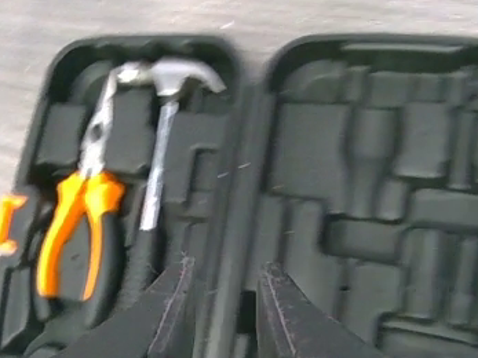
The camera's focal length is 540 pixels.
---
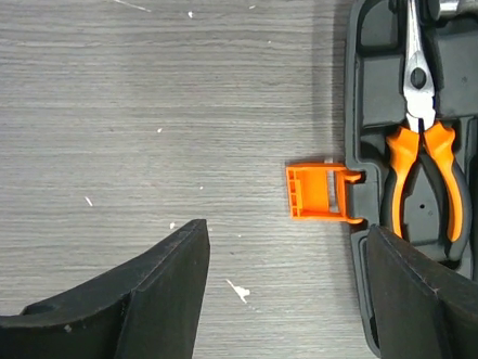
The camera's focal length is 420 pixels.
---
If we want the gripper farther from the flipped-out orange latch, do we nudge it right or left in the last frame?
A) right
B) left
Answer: B) left
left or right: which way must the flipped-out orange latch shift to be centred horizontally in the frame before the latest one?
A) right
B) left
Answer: A) right
